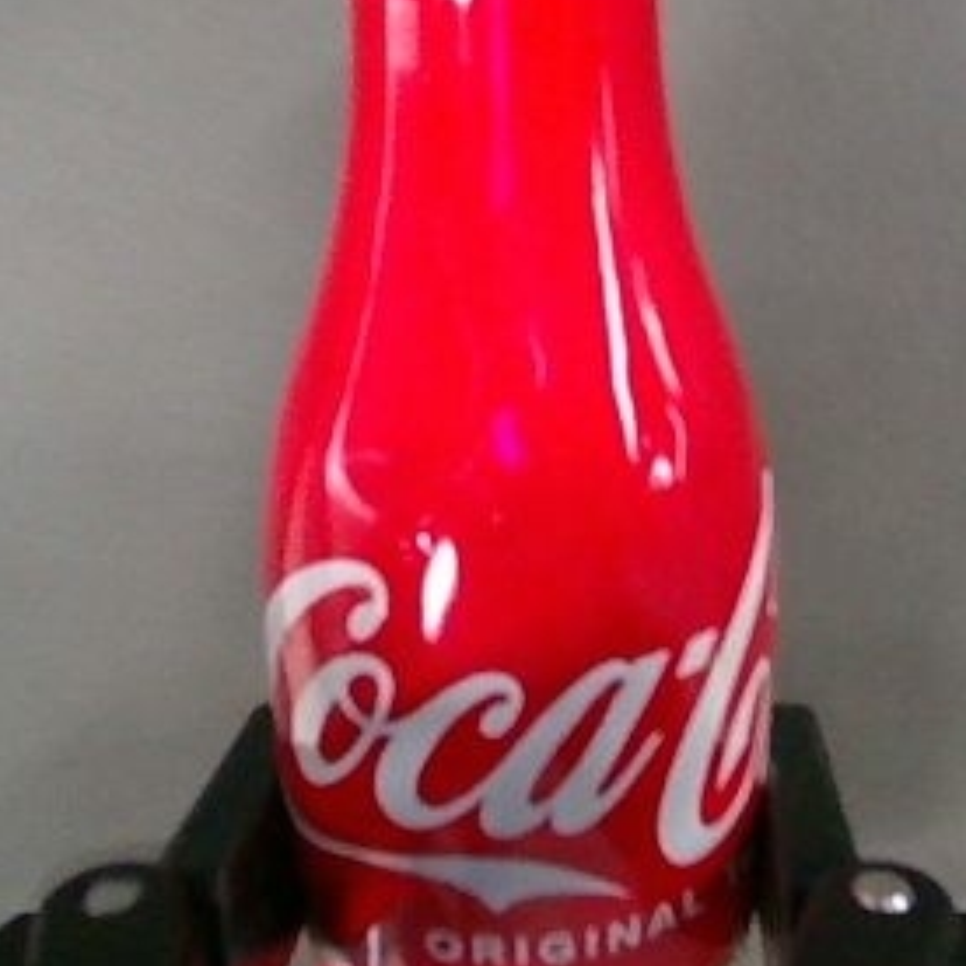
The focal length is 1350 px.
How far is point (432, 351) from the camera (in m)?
0.108
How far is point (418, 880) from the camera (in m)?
0.114
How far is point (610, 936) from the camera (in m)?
0.116
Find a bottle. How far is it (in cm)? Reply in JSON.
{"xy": [519, 526], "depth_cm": 10.7}
